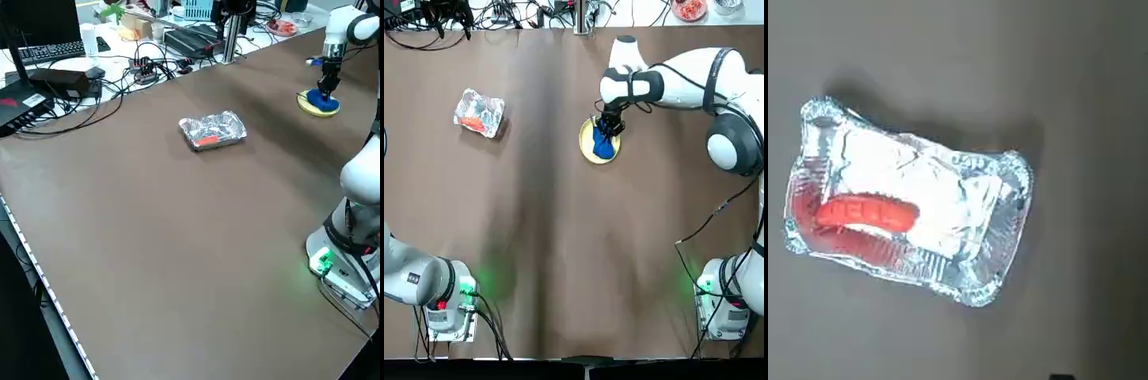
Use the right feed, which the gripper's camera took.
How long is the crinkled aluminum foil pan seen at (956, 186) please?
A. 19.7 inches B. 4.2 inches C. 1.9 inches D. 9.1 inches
D
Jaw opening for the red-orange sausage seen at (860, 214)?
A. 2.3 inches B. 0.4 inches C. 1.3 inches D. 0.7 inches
C
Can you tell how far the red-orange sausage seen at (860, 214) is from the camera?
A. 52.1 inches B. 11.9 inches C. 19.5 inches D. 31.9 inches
C
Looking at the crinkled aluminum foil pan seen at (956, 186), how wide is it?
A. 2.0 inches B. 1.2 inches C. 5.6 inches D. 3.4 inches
C
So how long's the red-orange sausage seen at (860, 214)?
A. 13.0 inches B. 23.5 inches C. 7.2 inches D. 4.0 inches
D
